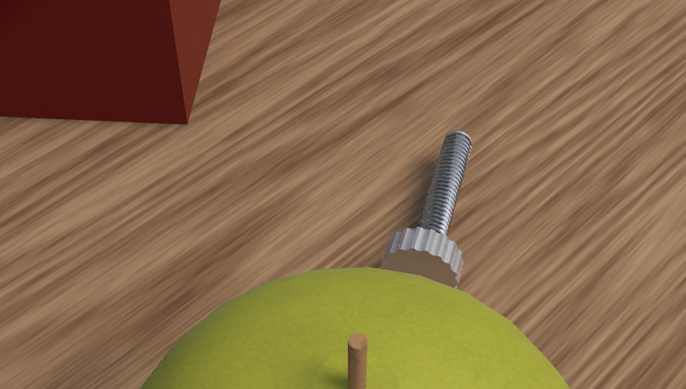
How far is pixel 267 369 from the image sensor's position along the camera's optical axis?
0.14 m

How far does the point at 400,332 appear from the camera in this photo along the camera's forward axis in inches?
5.50

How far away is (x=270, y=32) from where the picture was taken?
0.32 meters

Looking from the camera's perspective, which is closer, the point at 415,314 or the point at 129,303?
the point at 415,314

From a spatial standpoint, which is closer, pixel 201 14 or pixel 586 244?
pixel 586 244

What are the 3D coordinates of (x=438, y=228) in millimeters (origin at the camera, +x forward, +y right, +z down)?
(238, 24, 8)

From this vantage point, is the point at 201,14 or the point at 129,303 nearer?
the point at 129,303

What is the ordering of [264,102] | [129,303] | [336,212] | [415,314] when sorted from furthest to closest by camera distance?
[264,102], [336,212], [129,303], [415,314]

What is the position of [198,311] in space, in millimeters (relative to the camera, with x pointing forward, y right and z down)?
(236, -35, 29)

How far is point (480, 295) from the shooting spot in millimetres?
240

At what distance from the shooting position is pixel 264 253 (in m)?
0.25

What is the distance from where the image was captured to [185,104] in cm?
28.0

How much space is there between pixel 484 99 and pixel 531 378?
0.533 feet

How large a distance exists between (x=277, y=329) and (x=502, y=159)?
14.7cm

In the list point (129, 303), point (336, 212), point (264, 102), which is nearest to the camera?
point (129, 303)

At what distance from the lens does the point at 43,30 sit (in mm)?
263

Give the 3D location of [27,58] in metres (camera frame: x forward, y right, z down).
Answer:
(0.270, -0.088, -0.038)

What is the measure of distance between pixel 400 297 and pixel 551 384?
0.086 feet

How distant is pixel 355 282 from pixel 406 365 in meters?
0.02

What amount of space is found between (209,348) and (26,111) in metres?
0.17

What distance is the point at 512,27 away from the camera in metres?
0.32

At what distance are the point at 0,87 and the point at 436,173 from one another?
0.420 feet

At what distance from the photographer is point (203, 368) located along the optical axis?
0.461 feet
